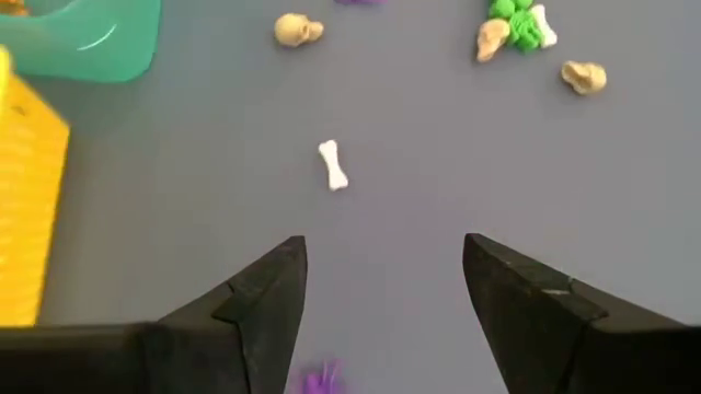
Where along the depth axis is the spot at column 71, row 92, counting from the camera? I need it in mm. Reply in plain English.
Maybe 177 millimeters.
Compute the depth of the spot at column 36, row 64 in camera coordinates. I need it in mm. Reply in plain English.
Roughly 154 millimeters from the viewpoint.
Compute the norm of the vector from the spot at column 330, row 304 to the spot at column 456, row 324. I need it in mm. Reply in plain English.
My estimate is 68 millimeters.
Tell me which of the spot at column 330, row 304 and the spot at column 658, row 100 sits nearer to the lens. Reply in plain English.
The spot at column 330, row 304.
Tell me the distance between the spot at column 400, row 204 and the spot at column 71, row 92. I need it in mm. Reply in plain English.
Approximately 177 millimeters.
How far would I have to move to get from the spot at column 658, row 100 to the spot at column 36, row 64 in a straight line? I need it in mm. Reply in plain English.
It comes to 334 millimeters.
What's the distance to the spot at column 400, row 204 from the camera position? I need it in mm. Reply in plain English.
191 millimeters.
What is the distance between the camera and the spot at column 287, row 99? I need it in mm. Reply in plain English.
Roughly 190 millimeters from the viewpoint.
